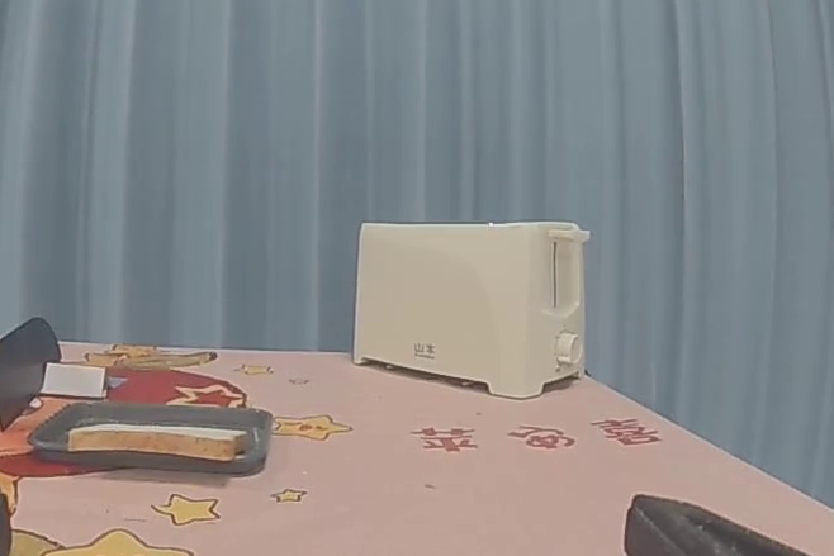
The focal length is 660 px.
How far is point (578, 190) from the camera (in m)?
1.29
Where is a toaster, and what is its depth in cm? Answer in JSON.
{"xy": [470, 298], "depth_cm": 60.2}
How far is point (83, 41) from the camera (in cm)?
131.5
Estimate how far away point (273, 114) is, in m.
1.28
